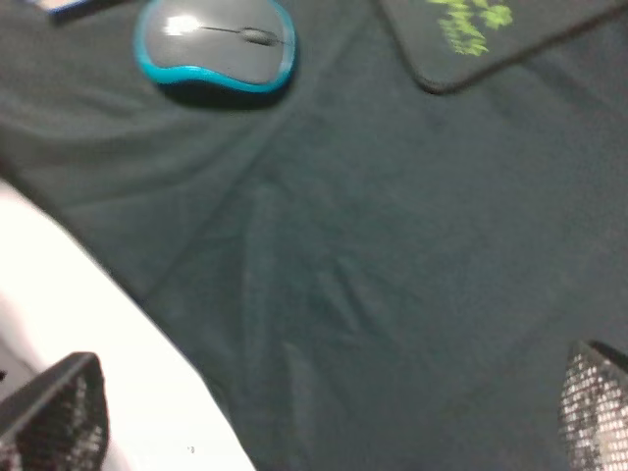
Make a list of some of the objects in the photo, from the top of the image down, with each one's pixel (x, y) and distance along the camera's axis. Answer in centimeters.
black mouse pad: [447, 44], 36.8 cm
blue and black computer mouse: [241, 45], 35.9 cm

